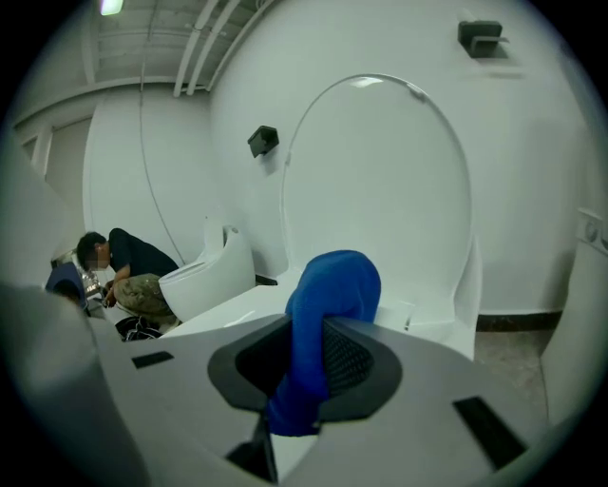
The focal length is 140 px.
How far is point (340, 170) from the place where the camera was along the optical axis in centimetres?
23.7

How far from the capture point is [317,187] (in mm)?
278

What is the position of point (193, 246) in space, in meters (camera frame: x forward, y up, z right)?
(1.240, -0.023, -1.169)

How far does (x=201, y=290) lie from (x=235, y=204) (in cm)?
86.0

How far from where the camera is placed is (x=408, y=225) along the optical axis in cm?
18.0

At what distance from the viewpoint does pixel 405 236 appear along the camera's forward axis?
0.615 feet

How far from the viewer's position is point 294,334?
0.09 m

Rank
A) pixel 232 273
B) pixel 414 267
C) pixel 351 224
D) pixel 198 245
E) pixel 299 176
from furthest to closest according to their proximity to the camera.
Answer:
pixel 198 245
pixel 232 273
pixel 299 176
pixel 351 224
pixel 414 267

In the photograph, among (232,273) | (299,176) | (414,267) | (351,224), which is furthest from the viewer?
(232,273)

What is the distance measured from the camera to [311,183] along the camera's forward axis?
287 mm

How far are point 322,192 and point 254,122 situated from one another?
96.9 centimetres

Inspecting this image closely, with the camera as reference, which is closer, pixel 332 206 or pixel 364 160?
pixel 364 160

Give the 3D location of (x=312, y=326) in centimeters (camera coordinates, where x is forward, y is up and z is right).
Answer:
(9.3, -5.8, 0.3)

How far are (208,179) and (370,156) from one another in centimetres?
173.6

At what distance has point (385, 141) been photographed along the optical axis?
0.17m

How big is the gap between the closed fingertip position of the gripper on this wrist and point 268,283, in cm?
121.1

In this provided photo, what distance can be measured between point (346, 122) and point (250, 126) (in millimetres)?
984

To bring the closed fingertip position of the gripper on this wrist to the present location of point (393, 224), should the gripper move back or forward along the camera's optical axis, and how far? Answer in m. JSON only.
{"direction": "forward", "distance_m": 0.087}

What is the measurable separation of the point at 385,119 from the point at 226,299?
1021 mm

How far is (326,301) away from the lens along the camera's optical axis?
3.90 inches

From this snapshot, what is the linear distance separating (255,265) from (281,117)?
3.993 ft

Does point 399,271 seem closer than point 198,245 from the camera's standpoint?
Yes

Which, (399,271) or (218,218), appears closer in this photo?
(399,271)

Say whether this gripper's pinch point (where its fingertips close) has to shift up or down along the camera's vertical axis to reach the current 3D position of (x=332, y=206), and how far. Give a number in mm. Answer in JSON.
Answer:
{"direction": "up", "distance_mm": 125}

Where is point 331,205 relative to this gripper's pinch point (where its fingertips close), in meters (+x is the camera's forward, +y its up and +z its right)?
(0.160, 0.127, 0.052)

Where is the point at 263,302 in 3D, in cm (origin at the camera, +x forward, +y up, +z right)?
(25.4, -11.0, -8.3)

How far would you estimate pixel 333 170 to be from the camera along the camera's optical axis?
0.25m
